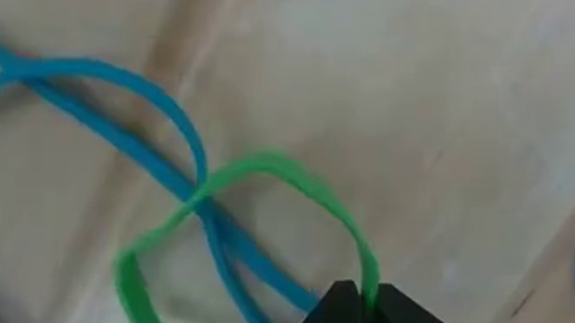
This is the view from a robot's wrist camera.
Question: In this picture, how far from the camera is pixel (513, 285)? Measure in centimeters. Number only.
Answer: 13.5

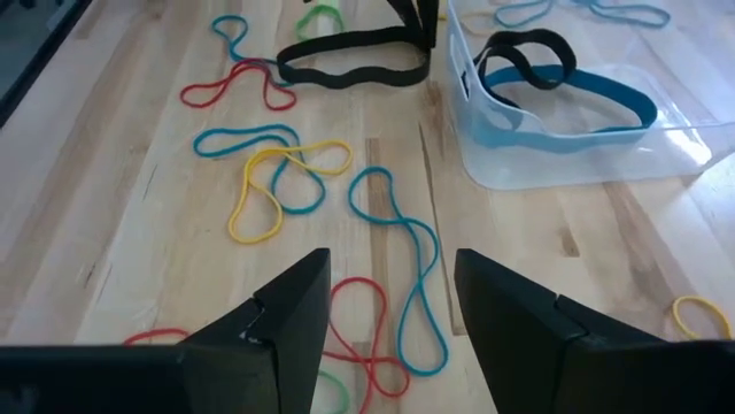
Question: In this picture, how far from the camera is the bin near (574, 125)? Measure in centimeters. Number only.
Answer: 29.2

